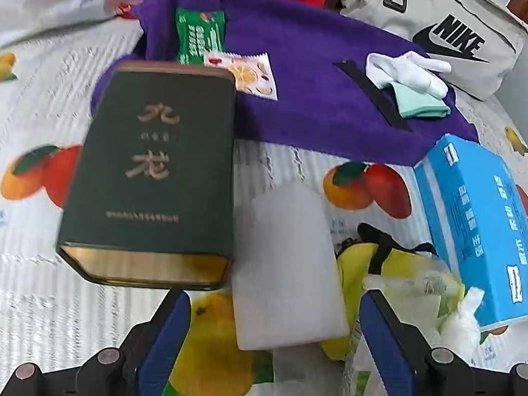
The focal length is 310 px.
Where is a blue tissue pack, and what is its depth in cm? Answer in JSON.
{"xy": [481, 228], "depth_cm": 18.3}
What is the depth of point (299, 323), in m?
0.136
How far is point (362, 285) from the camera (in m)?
0.155
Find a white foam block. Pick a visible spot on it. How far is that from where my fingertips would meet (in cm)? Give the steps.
Where the fingertips would meet: at (274, 295), depth ≈ 13.1 cm
White foam block: at (285, 268), depth ≈ 14.7 cm
Ahead = object depth - fingertip depth = 14.7 - 13.1 = 1.6 cm
Right of the fingertips ≈ 0.5 cm
Down from the fingertips ≈ -1.0 cm
Total distance = sqrt(ahead^2 + right^2 + down^2) = sqrt(1.6^2 + 0.5^2 + (-1.0)^2) = 2.0 cm
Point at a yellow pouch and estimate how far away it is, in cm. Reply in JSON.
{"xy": [355, 268], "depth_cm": 17.2}
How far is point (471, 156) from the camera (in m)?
0.214
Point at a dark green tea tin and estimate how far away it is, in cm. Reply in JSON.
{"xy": [149, 178], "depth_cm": 12.5}
